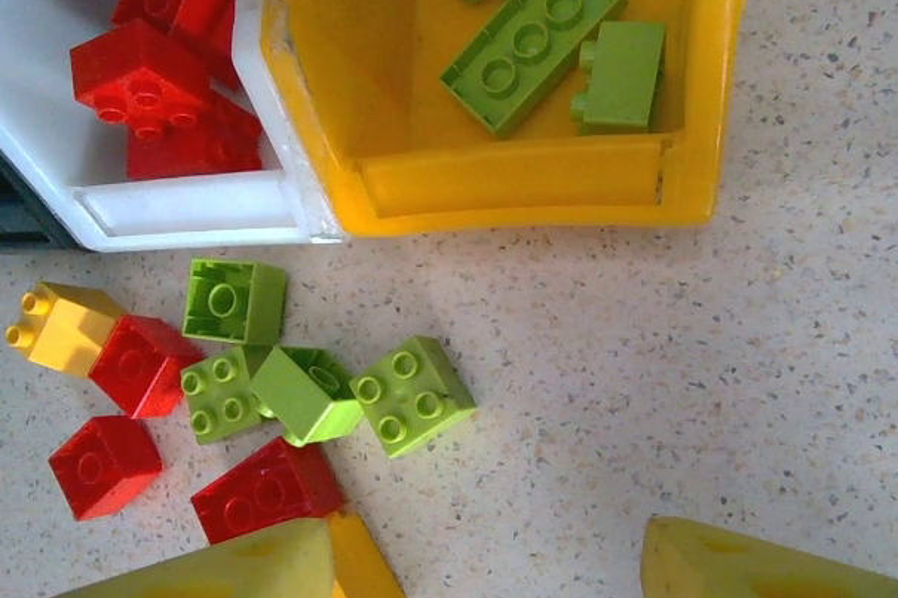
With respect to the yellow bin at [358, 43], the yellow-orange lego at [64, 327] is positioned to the left in the frame.
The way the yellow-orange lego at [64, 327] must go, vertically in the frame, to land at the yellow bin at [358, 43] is up.
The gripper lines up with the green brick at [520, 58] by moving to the right.
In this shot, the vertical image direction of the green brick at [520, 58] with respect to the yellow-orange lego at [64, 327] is up.
